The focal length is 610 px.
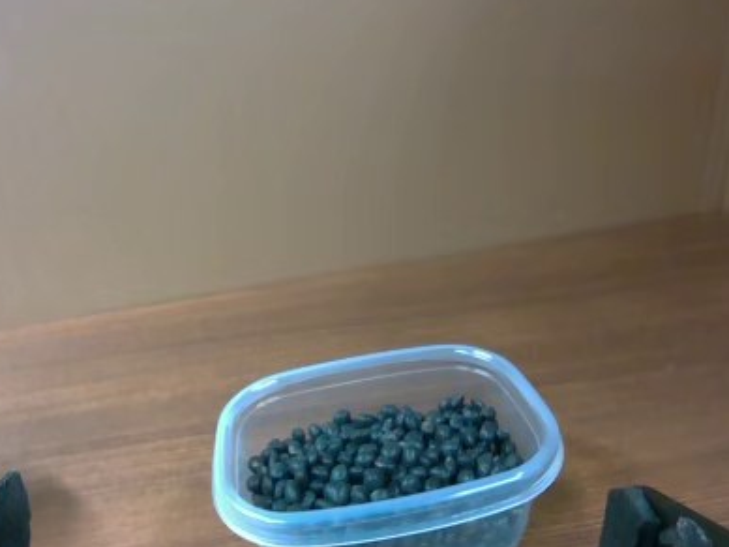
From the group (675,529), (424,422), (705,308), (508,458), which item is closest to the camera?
(675,529)

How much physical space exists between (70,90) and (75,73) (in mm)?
16

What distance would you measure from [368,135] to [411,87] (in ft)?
0.196

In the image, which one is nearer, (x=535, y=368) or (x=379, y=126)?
(x=535, y=368)

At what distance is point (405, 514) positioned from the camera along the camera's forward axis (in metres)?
0.244

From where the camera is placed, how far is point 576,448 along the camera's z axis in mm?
372

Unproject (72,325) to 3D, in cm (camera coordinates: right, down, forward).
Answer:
(-29.4, 5.2, 59.1)

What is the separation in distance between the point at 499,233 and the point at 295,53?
0.917 ft

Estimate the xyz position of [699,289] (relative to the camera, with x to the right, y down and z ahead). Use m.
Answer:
(0.286, 0.014, 0.536)

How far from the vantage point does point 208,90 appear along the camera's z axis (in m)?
0.547

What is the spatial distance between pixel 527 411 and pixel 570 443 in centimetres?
9.6

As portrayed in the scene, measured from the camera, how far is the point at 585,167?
646 mm

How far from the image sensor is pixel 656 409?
39.8cm

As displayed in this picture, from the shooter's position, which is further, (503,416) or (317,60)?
(317,60)

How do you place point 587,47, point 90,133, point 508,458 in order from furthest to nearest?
point 587,47 > point 90,133 > point 508,458

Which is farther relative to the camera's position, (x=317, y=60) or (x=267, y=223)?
(x=267, y=223)

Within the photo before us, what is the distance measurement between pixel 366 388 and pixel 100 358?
29.5 centimetres

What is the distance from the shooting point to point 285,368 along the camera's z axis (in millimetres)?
483

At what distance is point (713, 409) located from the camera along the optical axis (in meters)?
0.394

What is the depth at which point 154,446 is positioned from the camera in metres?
0.407

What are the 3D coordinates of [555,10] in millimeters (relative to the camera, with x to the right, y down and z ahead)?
(175, -242, 576)

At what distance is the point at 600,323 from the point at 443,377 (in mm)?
215

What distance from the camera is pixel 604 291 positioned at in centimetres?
54.9
